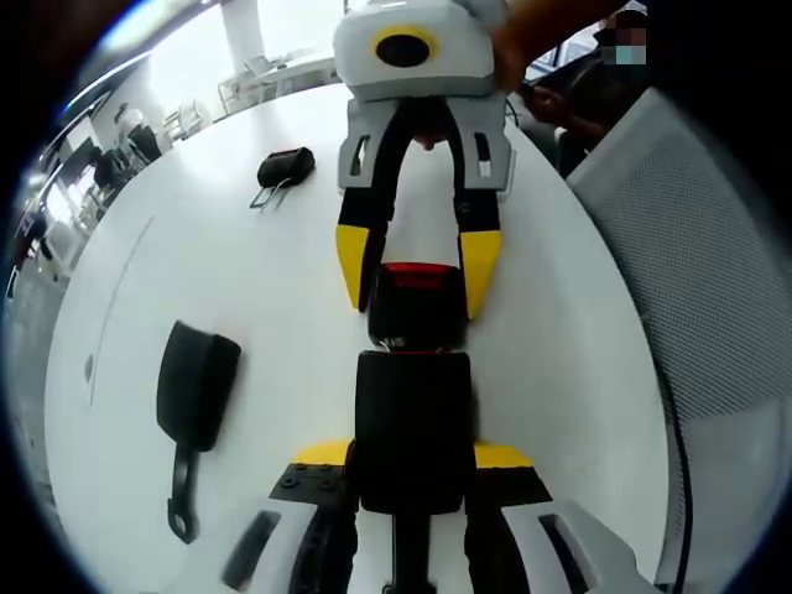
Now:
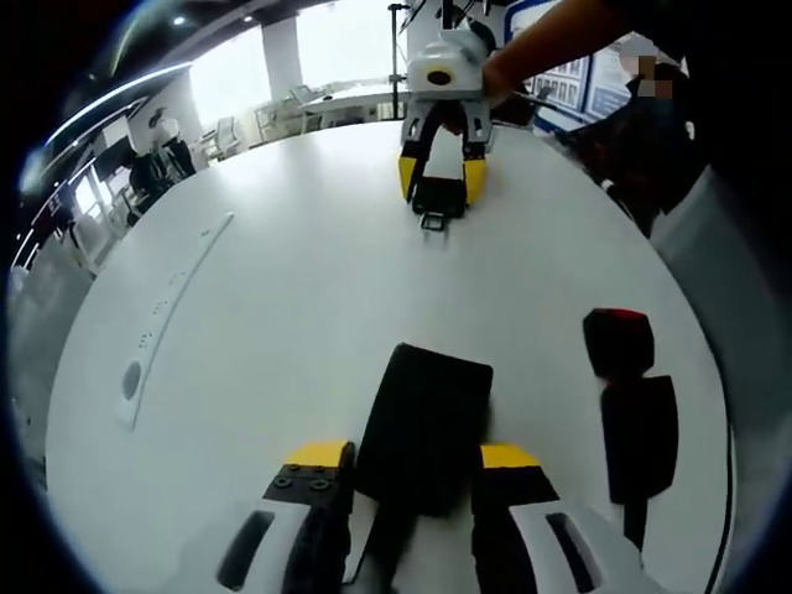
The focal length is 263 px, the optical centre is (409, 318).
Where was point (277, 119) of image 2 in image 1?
[240, 90]
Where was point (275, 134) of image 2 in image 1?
[239, 105]
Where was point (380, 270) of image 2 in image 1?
[221, 247]
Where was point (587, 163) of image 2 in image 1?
[532, 109]
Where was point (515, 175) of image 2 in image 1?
hidden
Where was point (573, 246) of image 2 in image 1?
[425, 189]
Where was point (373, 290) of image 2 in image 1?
[211, 266]
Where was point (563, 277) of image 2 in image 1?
hidden
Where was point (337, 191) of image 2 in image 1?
[225, 175]
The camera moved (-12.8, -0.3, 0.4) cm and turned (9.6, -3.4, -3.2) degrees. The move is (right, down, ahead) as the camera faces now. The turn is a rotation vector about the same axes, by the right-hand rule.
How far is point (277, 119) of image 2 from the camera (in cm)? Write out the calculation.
Same point in image 1: (240, 90)
Lens distortion: too large to triangulate
Depth: about 268.8 cm
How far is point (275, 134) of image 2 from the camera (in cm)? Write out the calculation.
Same point in image 1: (239, 105)
Lens distortion: too large to triangulate
Depth: about 287.2 cm
